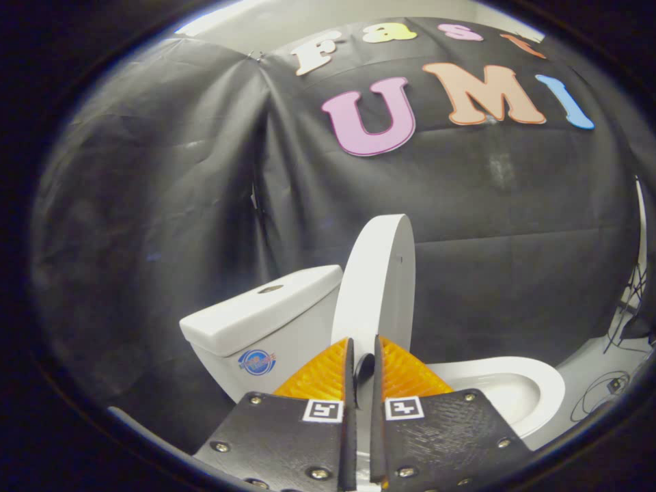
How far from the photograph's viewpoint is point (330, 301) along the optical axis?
395 millimetres

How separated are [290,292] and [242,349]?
0.123 metres

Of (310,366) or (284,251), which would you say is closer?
(310,366)

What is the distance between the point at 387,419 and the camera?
53 mm

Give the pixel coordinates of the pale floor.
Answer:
[594,372]

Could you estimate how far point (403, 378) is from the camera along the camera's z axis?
8.3 centimetres

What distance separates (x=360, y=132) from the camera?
2.196 feet

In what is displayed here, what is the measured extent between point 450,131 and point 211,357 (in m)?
0.806

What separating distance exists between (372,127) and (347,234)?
1.417 feet

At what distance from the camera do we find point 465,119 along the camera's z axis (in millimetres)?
476

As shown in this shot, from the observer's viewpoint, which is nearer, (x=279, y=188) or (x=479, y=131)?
(x=479, y=131)

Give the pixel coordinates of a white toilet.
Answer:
(508, 386)

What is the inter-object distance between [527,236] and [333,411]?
680mm

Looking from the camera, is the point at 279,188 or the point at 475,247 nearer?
the point at 475,247

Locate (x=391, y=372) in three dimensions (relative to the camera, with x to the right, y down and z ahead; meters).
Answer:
(0.029, 0.071, 0.091)

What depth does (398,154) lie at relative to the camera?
0.618 metres

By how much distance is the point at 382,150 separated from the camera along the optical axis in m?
0.644

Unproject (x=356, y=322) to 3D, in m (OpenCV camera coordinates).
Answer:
(0.018, 0.059, 0.142)

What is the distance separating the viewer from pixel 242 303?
0.309 m
